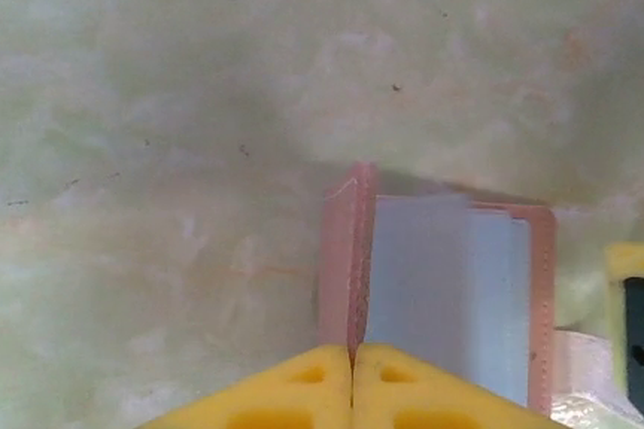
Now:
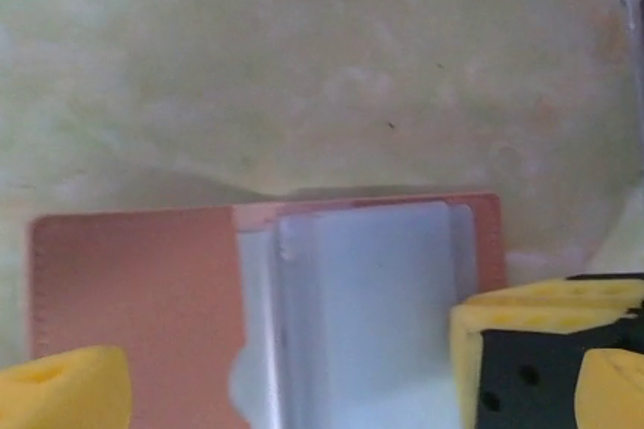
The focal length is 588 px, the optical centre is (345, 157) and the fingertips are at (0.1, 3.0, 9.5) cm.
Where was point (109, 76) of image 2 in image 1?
[90, 80]
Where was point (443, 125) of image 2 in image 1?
[455, 80]
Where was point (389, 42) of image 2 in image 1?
out of view
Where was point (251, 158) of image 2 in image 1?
[248, 145]
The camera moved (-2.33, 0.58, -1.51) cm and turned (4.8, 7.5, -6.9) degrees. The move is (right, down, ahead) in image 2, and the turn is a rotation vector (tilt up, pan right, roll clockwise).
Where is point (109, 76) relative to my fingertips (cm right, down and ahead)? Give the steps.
In image 1: (90, 80)
Lens distortion: small
With the camera's turn undone = (90, 80) rotated by (-4.8, -7.5, 6.9) degrees = (5, 90)
Parallax in x = 5 - 109 = -104 px
Pixels from centre = 5 - 345 = -340 px
Depth = (focal length * move right - pixels from centre * move ahead) / parallax = (588 * (-2.33) - (-340) * (-1.51)) / (-104) = (-1370.04 - 513.4) / (-104) = -1883.44 / (-104) = 18.1 cm
Right of the camera = (x - centre x) * depth / focal length = (109 - 345) * 18.1 / 588 = -7.3 cm
Down from the camera = (y - centre y) * depth / focal length = (76 - 157) * 18.1 / 588 = -2.5 cm
From the fingertips = (right, down, depth) - fingertips = (-7.3, -2.5, 18.1) - (0.1, 3.0, 9.5) = (-7.4, -5.5, 8.6) cm
Is that point where the fingertips would close? no
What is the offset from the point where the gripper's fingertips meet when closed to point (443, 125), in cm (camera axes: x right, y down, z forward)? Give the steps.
In image 1: (455, 80)
Lens distortion: small
With the camera's turn undone = (455, 80) rotated by (-4.8, -7.5, 6.9) degrees = (382, 139)
Parallax in x = 382 - 443 = -61 px
Pixels from centre = 382 - 345 = 37 px
Depth = (focal length * move right - pixels from centre * move ahead) / parallax = (588 * (-2.33) - 37 * (-1.51)) / (-61) = (-1370.04 - (-55.87)) / (-61) = -1314.17 / (-61) = 21.5 cm
Right of the camera = (x - centre x) * depth / focal length = (443 - 345) * 21.5 / 588 = 3.6 cm
Down from the camera = (y - centre y) * depth / focal length = (125 - 157) * 21.5 / 588 = -1.2 cm
From the fingertips = (right, down, depth) - fingertips = (3.6, -1.2, 21.5) - (0.1, 3.0, 9.5) = (3.5, -4.2, 12.0) cm
Is that point where the fingertips would close? no
